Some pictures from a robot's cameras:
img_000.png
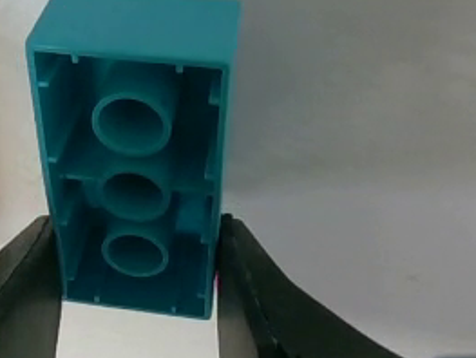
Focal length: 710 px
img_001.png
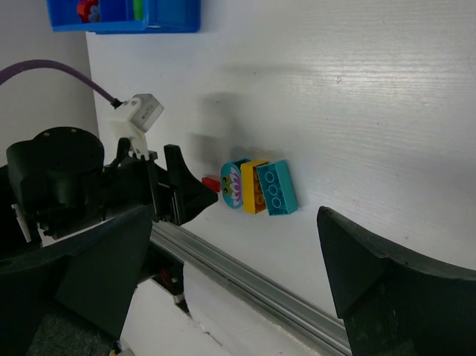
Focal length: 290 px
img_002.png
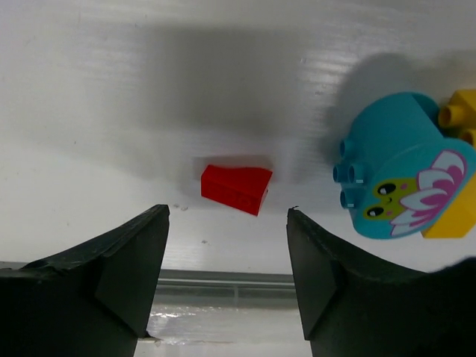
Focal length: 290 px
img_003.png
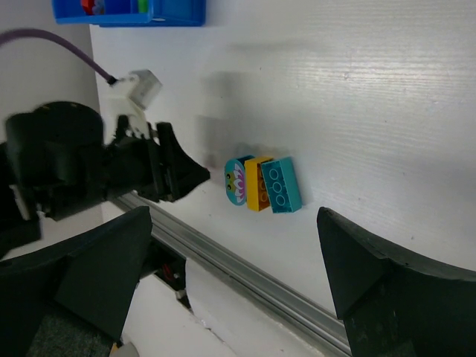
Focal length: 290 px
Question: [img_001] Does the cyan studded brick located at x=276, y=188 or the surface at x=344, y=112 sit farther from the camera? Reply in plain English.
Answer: The cyan studded brick located at x=276, y=188, it's more distant.

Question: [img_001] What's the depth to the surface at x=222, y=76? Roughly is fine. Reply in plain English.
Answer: Looks like 0.39 m.

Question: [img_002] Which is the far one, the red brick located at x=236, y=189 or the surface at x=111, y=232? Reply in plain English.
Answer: Probably the red brick located at x=236, y=189.

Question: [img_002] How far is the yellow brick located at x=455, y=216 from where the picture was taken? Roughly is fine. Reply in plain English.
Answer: Its depth is about 0.13 m.

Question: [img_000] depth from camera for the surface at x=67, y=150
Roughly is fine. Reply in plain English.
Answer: It's about 0.12 m away.

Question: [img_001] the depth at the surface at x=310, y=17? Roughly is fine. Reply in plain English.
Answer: Roughly 0.29 m from the viewpoint.

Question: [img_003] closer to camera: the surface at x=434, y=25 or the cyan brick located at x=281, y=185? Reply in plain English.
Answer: The nearer one is the surface at x=434, y=25.

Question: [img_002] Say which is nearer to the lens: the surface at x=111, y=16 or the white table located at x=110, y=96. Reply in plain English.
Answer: The surface at x=111, y=16, by the look of it.

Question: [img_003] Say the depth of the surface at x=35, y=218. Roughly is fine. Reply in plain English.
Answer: The depth is 0.26 m.

